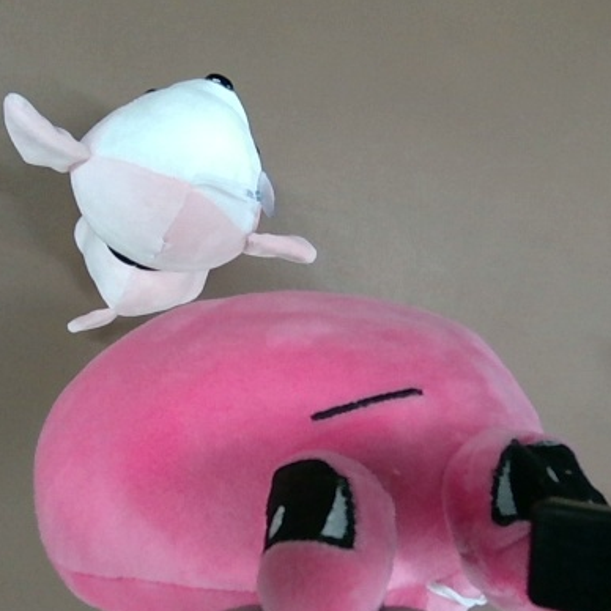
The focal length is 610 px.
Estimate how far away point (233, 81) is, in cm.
46.7
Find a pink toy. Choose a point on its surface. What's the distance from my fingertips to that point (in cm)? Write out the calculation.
Where the fingertips would meet: at (333, 606), depth ≈ 16.4 cm
Pink toy: at (301, 455), depth ≈ 15.9 cm
Ahead = object depth - fingertip depth = 15.9 - 16.4 = -0.5 cm
Right of the fingertips ≈ -0.8 cm
Down from the fingertips ≈ -4.1 cm
Total distance = sqrt(ahead^2 + right^2 + down^2) = sqrt((-0.5)^2 + (-0.8)^2 + (-4.1)^2) = 4.2 cm
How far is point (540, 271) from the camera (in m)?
0.612
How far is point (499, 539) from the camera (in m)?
0.141
